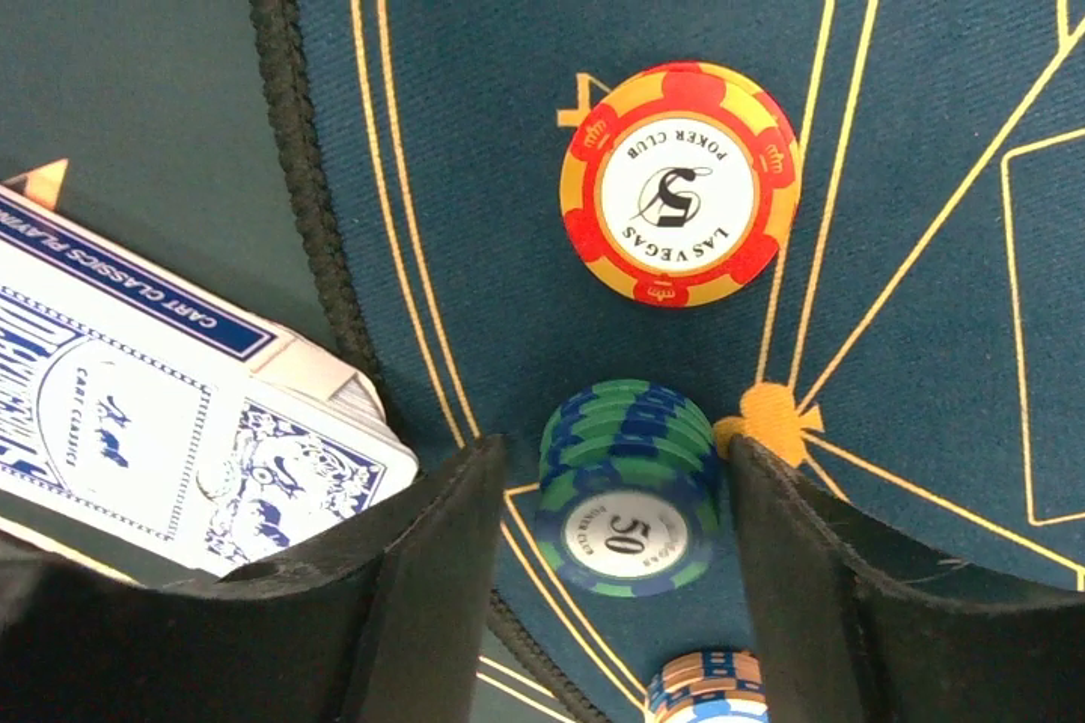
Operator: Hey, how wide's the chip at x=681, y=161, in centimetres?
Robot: 4.0 centimetres.
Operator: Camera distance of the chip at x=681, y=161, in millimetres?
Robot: 108 millimetres.
